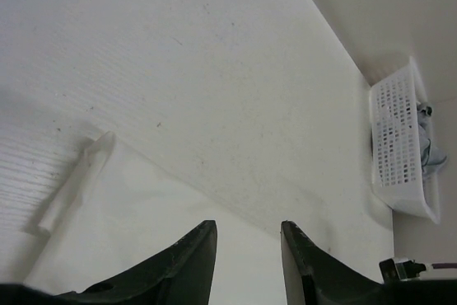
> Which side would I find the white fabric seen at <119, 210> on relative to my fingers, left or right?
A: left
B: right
A
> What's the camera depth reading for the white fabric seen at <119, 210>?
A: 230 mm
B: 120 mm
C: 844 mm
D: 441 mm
A
